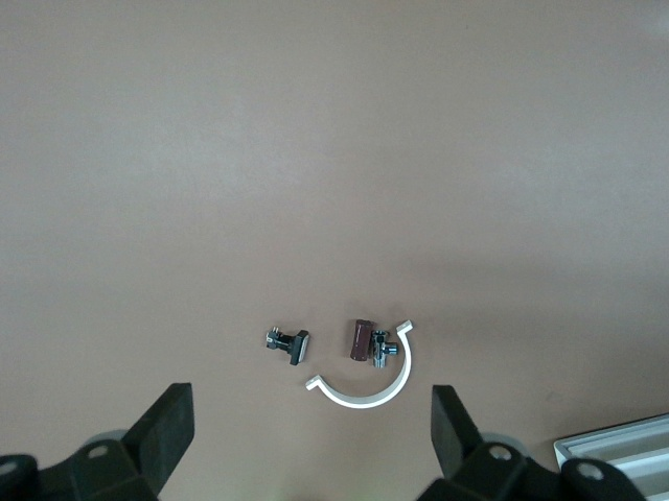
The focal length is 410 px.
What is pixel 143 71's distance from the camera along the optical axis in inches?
24.13

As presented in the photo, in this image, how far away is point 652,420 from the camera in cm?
66.5

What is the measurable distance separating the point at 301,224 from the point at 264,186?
8.3 centimetres

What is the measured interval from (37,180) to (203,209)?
0.883 feet

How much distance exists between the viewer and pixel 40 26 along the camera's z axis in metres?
0.607

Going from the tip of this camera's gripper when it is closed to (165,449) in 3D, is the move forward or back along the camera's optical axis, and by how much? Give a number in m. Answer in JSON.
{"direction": "back", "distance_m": 0.037}

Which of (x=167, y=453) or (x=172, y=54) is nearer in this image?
(x=167, y=453)

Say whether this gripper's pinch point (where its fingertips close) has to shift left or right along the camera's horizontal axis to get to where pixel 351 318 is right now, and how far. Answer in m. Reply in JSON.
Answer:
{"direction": "right", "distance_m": 0.033}

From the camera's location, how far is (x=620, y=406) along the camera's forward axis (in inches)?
26.41

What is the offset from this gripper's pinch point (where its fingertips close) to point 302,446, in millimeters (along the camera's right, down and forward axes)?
(-50, 265, 526)

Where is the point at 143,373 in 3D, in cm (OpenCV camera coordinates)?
(-32.7, 19.9, 67.8)

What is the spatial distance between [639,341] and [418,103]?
0.526m

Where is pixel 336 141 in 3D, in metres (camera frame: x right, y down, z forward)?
(-0.003, -0.175, 0.622)

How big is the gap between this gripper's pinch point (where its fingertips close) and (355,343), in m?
0.486

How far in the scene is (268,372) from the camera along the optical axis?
0.673 metres

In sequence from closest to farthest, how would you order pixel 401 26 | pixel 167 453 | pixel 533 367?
pixel 167 453
pixel 401 26
pixel 533 367

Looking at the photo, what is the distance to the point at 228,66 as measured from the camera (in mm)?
610

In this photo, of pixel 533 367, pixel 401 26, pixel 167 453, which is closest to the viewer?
pixel 167 453

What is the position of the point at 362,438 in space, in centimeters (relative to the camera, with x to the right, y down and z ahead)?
(4.1, 31.3, 68.6)

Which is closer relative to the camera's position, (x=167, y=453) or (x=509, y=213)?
(x=167, y=453)

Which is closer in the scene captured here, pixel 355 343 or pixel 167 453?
pixel 167 453

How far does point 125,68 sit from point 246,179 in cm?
24.6

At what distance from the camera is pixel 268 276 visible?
0.652m

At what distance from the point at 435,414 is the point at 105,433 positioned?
29.07 inches

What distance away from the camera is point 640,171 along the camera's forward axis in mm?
620

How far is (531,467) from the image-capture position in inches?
4.09

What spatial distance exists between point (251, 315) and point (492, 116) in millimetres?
491
